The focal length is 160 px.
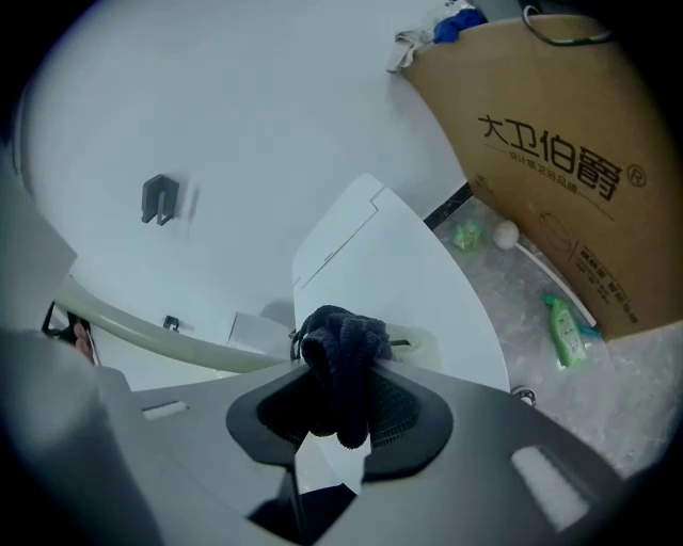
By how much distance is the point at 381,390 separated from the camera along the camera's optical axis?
77 mm

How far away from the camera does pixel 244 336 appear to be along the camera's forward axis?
0.701 metres

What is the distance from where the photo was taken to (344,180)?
53.3 cm

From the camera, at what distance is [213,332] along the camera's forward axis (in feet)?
3.839

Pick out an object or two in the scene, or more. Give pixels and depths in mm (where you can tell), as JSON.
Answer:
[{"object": "handle", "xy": [149, 333]}, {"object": "long white brush", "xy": [539, 267]}, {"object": "bunched dark cloth", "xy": [338, 347], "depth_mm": 92}, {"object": "box", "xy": [555, 159]}]

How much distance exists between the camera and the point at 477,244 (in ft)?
1.798

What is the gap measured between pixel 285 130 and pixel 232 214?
36.7 cm

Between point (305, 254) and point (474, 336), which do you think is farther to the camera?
point (305, 254)

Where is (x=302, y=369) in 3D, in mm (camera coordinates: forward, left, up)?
(83, 22, -53)

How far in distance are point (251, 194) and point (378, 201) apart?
46.2 cm

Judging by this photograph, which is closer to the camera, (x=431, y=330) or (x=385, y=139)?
(x=431, y=330)

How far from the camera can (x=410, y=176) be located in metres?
0.542

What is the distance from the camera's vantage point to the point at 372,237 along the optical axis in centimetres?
31.5

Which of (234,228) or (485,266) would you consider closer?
(485,266)

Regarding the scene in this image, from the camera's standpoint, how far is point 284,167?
0.464 m

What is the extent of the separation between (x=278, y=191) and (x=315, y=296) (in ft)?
1.344

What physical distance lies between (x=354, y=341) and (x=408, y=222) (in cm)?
23.7

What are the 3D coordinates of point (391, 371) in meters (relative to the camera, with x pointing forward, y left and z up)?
(0.079, -0.027, -0.052)
